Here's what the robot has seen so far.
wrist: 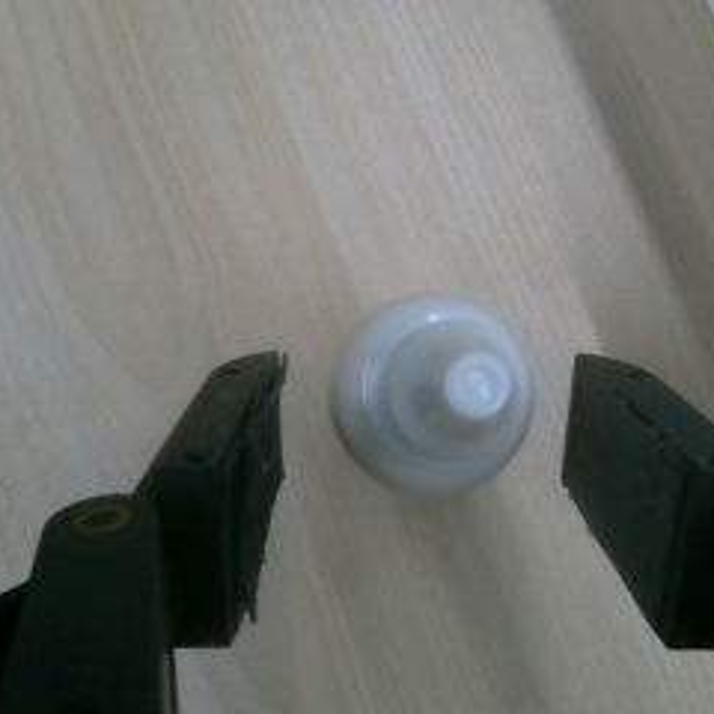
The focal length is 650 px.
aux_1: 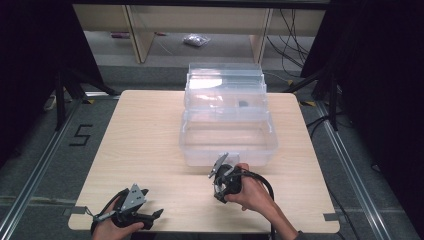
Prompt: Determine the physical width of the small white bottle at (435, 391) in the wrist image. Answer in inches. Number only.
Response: 1.7

